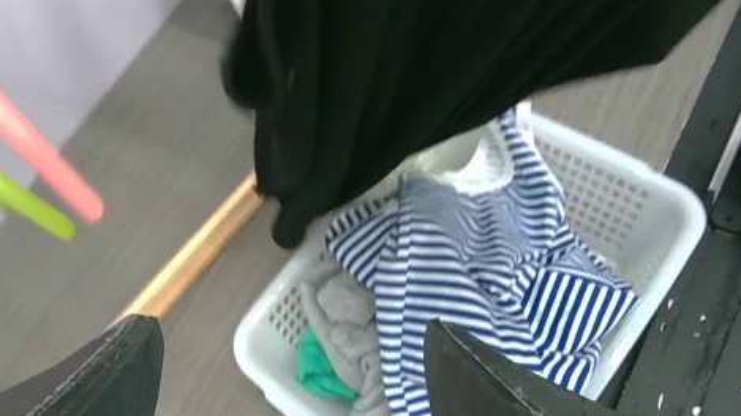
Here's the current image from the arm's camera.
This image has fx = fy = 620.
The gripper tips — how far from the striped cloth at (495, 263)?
343 millimetres
